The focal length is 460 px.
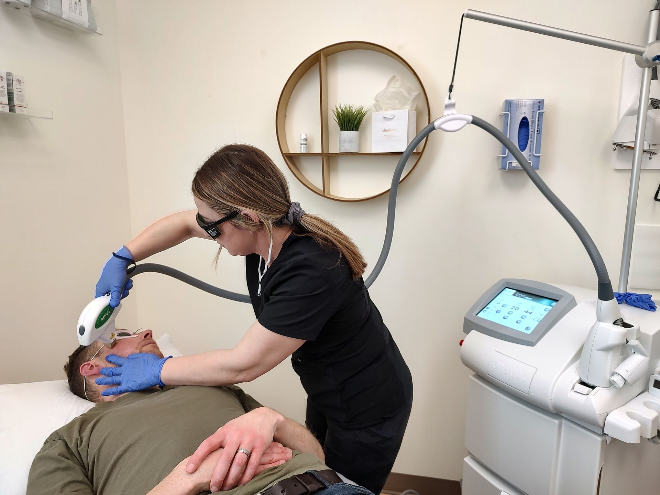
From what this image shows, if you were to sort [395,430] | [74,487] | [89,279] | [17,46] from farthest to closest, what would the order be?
[89,279]
[17,46]
[395,430]
[74,487]

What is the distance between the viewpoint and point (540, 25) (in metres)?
1.13

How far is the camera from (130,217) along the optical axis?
7.12ft

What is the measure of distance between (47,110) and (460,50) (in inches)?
61.5

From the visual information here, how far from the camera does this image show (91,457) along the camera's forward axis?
1.07 meters

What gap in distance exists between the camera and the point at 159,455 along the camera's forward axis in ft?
3.32

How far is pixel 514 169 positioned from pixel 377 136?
1.68ft

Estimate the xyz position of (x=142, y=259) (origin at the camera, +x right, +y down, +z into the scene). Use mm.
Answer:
(-593, 37, 1447)

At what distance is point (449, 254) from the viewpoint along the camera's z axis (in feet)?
6.04

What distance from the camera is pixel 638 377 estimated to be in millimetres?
1112

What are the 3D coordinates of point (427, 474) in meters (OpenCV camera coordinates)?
(0.43, 1.00, 2.01)

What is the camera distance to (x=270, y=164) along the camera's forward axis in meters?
1.11

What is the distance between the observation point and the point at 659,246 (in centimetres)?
160

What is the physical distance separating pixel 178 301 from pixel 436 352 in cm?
122

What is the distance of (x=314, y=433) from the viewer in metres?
1.45

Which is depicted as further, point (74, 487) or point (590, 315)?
point (590, 315)

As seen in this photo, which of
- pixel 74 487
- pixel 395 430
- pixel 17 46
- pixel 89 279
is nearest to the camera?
pixel 74 487

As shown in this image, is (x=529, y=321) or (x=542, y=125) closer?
(x=529, y=321)

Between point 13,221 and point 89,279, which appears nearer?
point 13,221

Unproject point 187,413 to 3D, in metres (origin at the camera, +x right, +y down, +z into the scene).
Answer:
(-0.36, 0.41, 1.15)

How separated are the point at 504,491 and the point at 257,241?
3.23ft

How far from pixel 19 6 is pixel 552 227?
2.01m

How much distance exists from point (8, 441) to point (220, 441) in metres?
0.63
